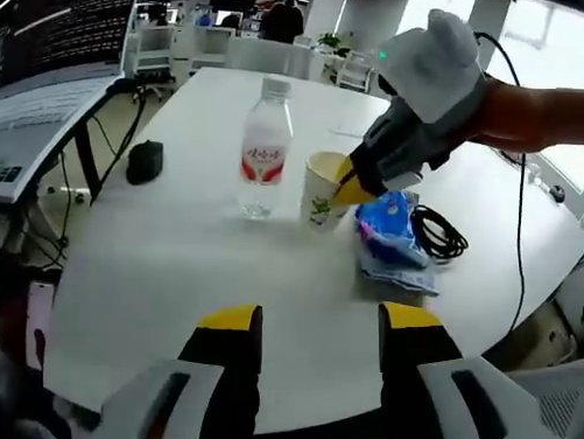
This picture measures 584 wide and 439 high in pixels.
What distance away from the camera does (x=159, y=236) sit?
25.9 centimetres

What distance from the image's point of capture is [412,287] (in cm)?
25.5

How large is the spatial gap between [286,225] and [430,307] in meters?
0.213

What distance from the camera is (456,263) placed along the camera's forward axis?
1.060ft

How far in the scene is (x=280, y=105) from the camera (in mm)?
223

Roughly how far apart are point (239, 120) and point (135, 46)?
2.603 metres

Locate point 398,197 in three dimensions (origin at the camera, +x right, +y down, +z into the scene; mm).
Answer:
(159, -31, 347)

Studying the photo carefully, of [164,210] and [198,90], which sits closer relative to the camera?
[164,210]

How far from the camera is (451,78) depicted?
111mm

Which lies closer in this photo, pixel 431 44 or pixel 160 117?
pixel 431 44

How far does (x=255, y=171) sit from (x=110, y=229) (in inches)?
7.88

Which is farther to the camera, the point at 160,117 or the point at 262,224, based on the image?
the point at 160,117

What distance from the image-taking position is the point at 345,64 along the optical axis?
288.2 centimetres

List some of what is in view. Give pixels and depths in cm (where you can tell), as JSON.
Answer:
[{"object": "clear glossy plastic bottle", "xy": [264, 152]}, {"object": "shiny blue plastic packet", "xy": [389, 227], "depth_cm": 31.6}, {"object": "matt paper cup", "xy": [321, 190], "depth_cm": 25.5}, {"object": "black rubbery cable", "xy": [442, 235]}]

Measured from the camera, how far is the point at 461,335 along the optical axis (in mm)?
228

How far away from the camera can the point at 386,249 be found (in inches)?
11.53

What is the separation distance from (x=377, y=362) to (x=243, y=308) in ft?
0.568

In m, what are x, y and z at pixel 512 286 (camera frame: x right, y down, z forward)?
(0.388, 0.134, 0.299)
